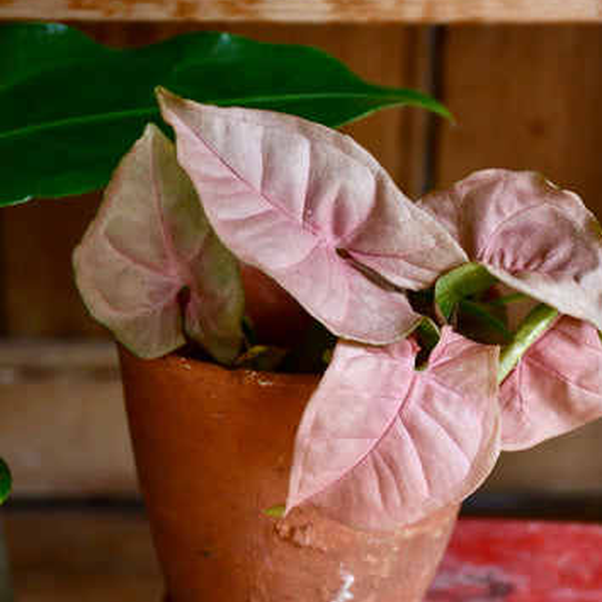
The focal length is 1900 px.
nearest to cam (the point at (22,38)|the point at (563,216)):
the point at (563,216)
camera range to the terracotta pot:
62.6 cm
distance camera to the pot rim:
59.2 cm
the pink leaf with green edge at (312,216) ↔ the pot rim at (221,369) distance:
7.1 cm
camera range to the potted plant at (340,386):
53.5 cm
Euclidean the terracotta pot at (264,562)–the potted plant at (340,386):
11.0 cm
